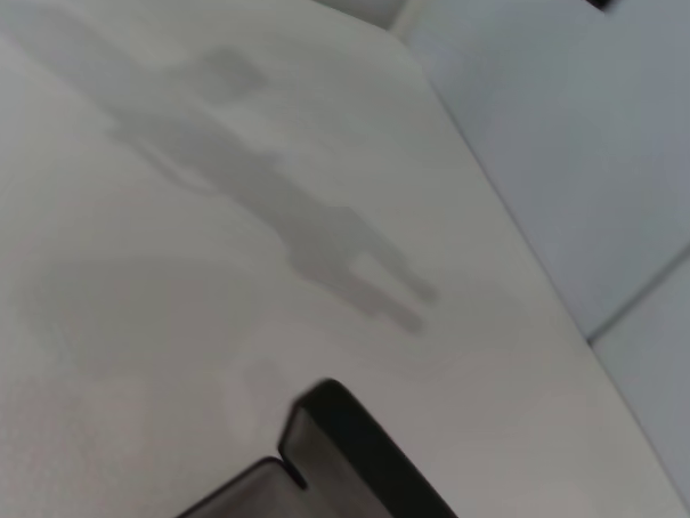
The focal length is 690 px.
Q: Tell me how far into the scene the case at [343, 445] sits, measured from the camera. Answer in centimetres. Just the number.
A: 20.8
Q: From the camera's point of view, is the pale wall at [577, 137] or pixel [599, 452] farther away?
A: pale wall at [577, 137]
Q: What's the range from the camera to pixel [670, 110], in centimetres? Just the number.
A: 41.9
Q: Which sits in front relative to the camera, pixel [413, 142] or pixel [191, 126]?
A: pixel [191, 126]
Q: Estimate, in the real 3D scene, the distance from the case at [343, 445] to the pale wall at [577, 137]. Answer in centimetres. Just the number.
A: 34.3
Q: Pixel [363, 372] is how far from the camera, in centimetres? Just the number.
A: 33.7
